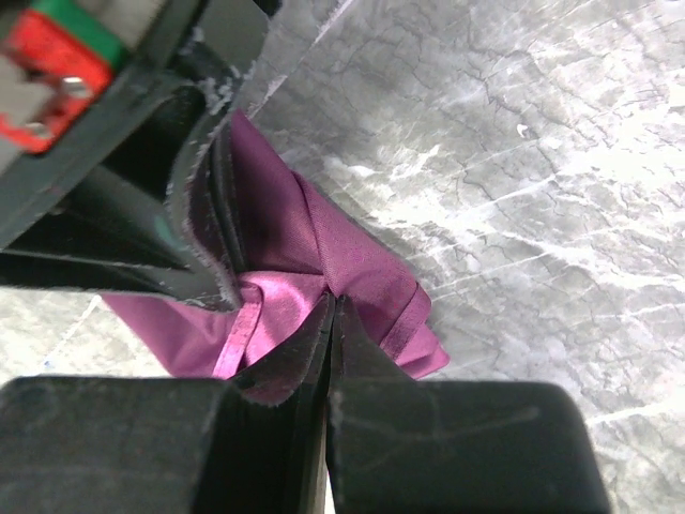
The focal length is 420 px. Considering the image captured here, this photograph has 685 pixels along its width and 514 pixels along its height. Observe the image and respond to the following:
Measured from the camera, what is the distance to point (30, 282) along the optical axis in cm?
11.2

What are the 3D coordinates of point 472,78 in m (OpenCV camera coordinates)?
(0.039, -0.057, 0.135)

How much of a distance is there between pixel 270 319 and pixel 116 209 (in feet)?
0.242

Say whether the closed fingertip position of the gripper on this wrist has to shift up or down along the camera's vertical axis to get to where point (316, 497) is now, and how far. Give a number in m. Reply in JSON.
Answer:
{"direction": "down", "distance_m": 0.027}

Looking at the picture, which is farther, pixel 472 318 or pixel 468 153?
pixel 472 318

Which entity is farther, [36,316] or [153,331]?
[36,316]

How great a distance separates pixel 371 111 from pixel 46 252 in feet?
0.339

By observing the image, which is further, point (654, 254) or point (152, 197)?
point (654, 254)

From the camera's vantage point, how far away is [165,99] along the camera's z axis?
0.055 m

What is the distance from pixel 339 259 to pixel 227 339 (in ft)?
0.210

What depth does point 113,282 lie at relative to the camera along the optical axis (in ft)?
0.426

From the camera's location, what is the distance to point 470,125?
0.141 meters

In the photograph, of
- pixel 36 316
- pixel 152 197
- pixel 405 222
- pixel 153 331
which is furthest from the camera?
pixel 36 316

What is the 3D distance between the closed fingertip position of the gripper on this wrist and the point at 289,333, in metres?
0.025

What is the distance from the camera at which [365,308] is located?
14.7 cm

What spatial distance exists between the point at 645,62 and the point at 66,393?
0.162m

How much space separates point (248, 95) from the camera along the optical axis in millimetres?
147

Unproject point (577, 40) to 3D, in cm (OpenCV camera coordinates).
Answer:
(6.9, -6.6, 12.7)

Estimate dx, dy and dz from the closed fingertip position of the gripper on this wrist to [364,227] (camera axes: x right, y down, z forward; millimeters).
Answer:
(11, -29, 10)

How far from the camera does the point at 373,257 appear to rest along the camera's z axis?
148 mm

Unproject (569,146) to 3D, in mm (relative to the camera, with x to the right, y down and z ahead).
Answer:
(73, -36, 138)

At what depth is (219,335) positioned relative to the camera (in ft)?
0.573

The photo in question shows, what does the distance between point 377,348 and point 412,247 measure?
7.0 centimetres

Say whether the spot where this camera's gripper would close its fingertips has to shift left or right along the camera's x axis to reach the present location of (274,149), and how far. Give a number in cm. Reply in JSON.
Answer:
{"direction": "left", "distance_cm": 2.2}

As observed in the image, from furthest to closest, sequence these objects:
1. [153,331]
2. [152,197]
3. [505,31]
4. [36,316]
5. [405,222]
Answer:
[36,316]
[153,331]
[405,222]
[505,31]
[152,197]

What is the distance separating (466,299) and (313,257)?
0.062 metres

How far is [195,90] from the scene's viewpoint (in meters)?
0.057
